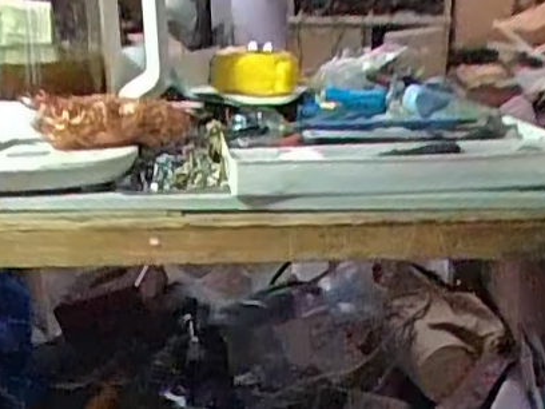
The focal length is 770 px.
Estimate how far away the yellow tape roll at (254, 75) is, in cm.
71.9
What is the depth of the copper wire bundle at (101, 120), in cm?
60.7
